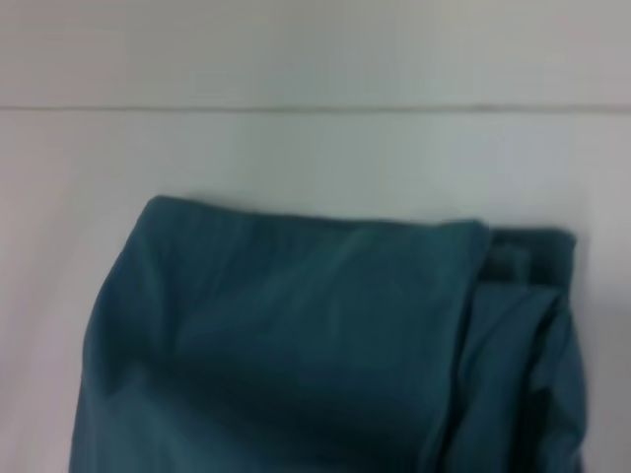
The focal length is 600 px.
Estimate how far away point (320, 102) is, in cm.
41.5
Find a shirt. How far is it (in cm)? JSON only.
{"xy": [315, 345], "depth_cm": 33.6}
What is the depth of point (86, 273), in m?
0.43
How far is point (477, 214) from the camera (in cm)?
33.6
